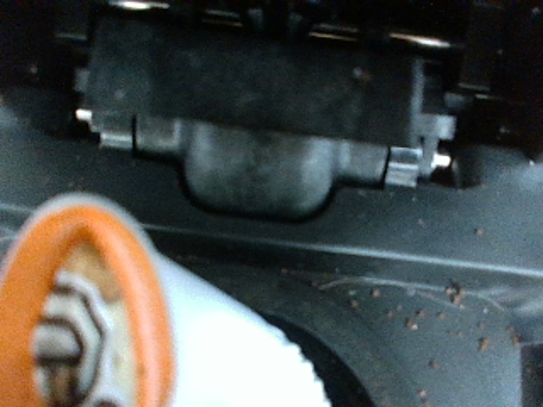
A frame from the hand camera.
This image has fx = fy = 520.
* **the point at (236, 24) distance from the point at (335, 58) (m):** 0.047
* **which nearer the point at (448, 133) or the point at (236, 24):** point at (448, 133)
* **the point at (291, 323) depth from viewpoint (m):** 0.071
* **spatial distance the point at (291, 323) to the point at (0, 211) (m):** 0.044
